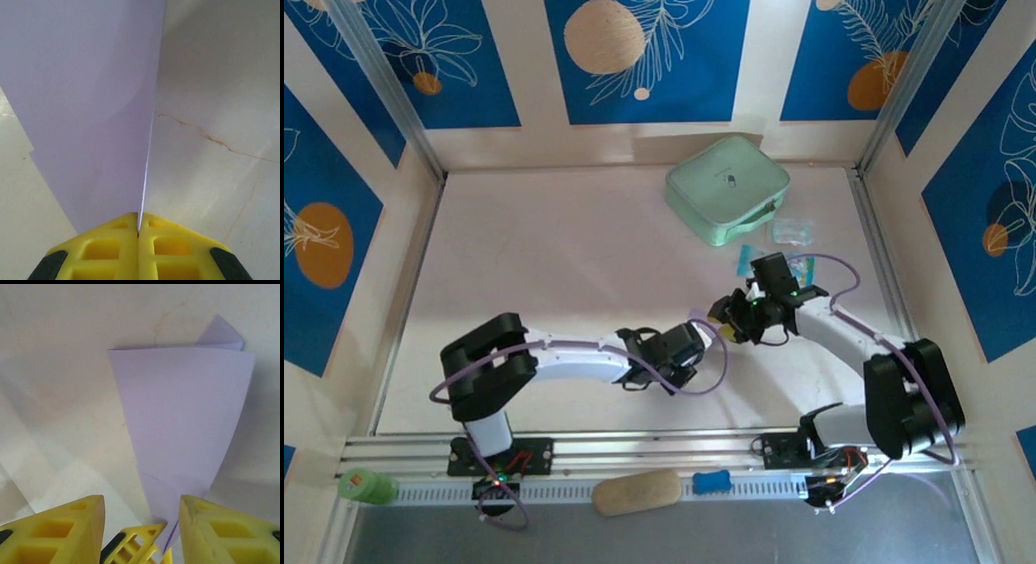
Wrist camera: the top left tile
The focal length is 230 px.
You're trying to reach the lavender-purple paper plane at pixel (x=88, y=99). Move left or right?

Pretty sure it's left.

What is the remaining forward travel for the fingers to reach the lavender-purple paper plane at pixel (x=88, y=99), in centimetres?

That'd be 3.4 centimetres.

